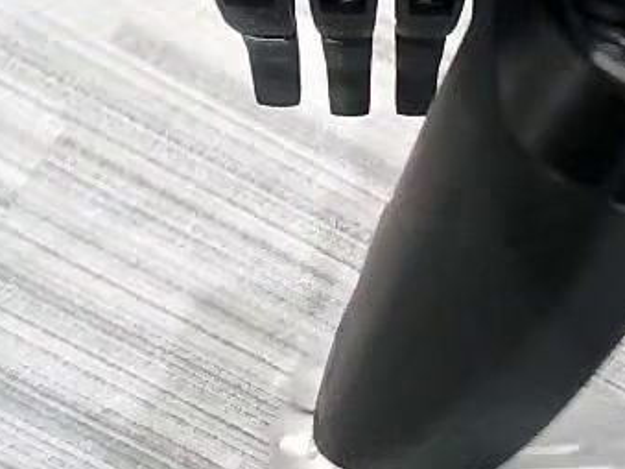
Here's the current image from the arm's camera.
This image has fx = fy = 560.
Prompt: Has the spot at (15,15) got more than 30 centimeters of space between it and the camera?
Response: Yes

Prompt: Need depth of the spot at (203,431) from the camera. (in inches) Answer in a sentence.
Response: In this image, the depth of the spot at (203,431) is roughly 21.0 inches.

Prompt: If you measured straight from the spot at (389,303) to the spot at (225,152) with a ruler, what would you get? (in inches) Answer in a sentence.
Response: Measured point to point, the spot at (389,303) and the spot at (225,152) are 18.9 inches apart.

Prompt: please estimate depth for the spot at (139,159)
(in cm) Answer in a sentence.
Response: In camera coordinates, the spot at (139,159) has a depth of 55.2 centimeters.

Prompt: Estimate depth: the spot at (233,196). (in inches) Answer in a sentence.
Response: The distance between the lens and the spot at (233,196) is 21.6 inches.

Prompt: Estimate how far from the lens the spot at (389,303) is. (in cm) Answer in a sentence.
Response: The depth of the spot at (389,303) is 9.0 centimeters.

